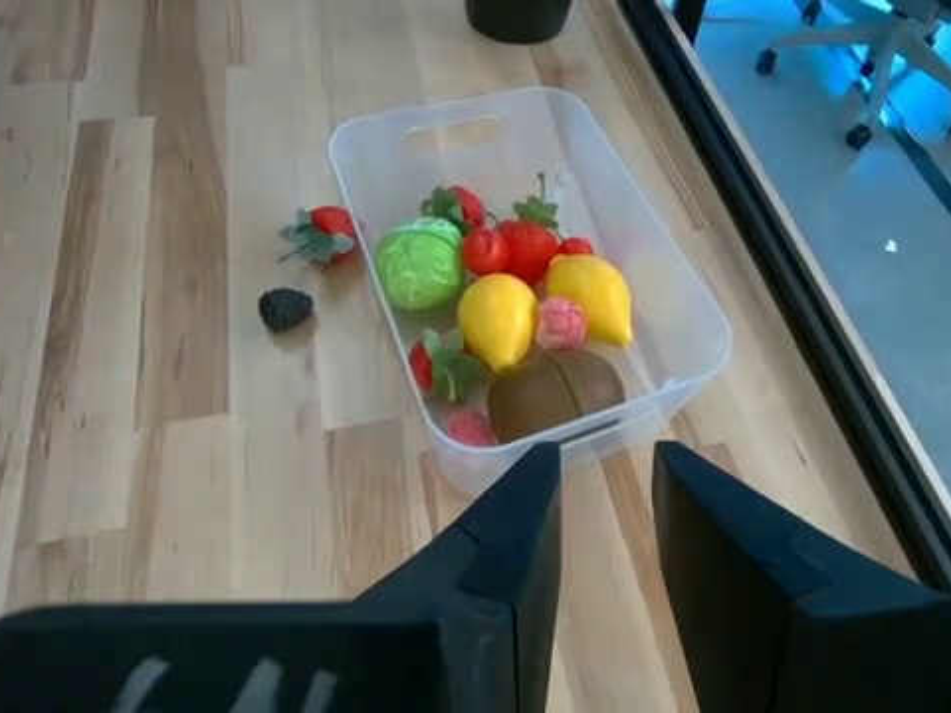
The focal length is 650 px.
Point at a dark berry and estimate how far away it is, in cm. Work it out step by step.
Position in the image: (286, 307)
Opposite edges: (260, 317), (311, 300)
Apparent size = √((311 − 260)² + (317 − 300)²) = 54 px
True size ≈ 2.7 cm
Distance = focal length × true size ÷ apparent size = 650 × 2.7 ÷ 54 = 32.5 cm
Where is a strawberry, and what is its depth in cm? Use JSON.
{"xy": [321, 234], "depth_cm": 35.3}
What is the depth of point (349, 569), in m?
0.29
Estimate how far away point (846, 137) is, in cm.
183.9
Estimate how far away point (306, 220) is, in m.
0.36
